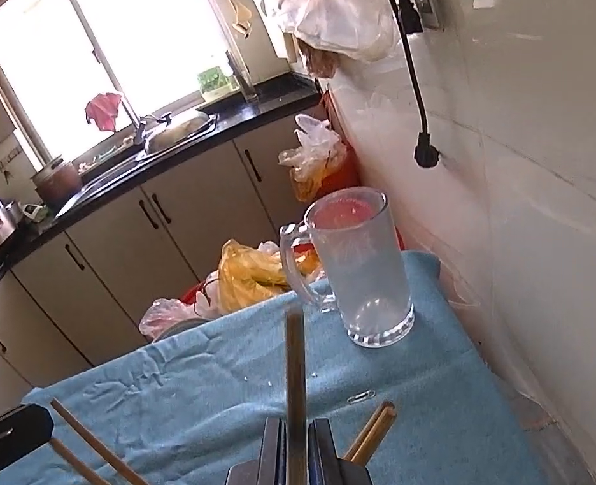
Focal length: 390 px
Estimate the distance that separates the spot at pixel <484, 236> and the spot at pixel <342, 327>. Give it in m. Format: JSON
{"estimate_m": 0.243}
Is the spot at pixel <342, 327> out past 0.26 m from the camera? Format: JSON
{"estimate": true}
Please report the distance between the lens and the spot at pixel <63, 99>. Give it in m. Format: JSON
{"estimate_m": 1.661}
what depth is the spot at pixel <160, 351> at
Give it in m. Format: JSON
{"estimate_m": 0.516}
